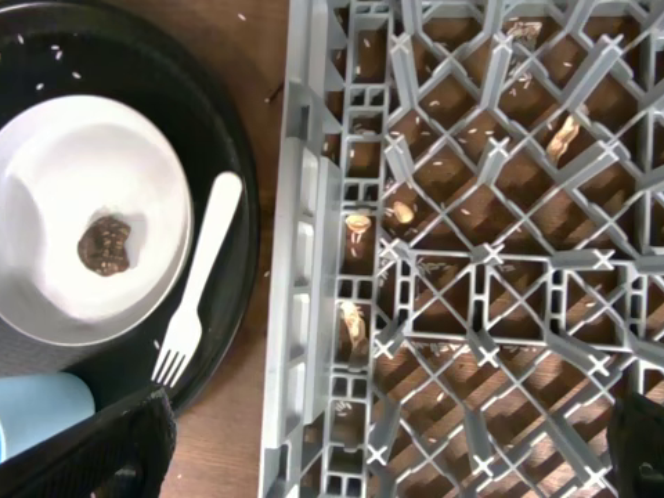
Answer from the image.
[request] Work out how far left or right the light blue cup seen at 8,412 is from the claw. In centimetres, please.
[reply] 23 centimetres left
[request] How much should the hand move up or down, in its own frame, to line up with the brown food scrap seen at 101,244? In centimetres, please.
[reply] 6 centimetres down
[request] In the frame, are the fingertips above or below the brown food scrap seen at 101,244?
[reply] Below
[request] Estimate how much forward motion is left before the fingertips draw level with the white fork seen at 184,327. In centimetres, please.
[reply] Approx. 20 centimetres
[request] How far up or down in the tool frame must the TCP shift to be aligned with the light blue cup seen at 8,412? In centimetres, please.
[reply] 13 centimetres down
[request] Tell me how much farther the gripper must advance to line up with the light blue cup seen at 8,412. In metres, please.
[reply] Approx. 0.13 metres
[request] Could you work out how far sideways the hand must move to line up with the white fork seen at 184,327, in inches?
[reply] 6 inches left
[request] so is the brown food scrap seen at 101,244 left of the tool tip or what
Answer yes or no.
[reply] Yes
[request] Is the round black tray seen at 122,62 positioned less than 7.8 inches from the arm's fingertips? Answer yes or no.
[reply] No
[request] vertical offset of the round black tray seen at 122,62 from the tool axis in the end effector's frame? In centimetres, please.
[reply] 6 centimetres up
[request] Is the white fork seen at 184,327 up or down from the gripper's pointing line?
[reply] Down
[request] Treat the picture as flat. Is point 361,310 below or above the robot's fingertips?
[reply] Above
